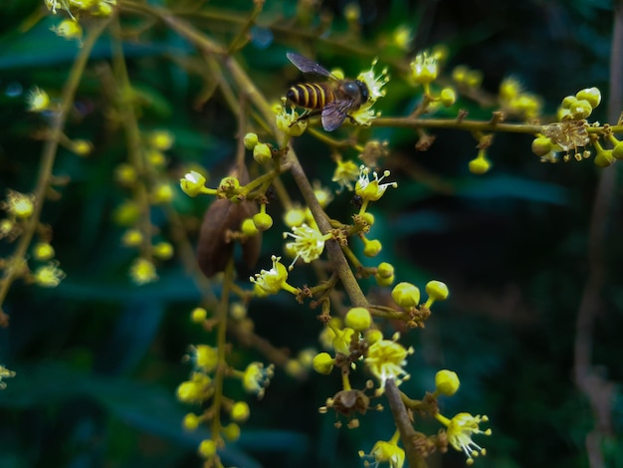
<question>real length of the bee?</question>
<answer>1.2 cm</answer>
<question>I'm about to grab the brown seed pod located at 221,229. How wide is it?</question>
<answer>0.9 cm</answer>
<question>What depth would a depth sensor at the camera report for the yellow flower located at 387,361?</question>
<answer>9.9 cm</answer>
